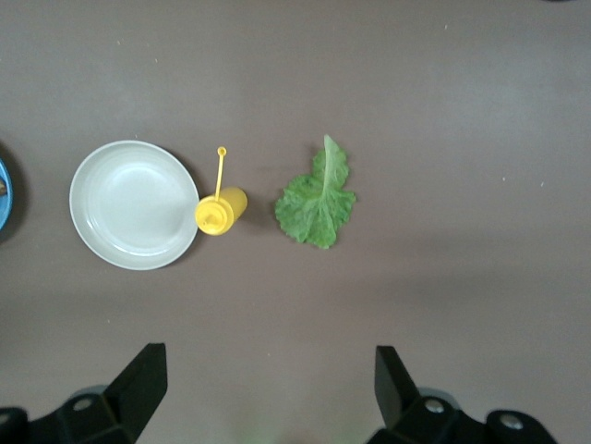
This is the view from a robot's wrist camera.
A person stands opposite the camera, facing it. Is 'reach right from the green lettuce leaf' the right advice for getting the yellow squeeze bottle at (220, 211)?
Yes
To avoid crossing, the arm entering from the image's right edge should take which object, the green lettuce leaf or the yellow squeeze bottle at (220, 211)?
The green lettuce leaf
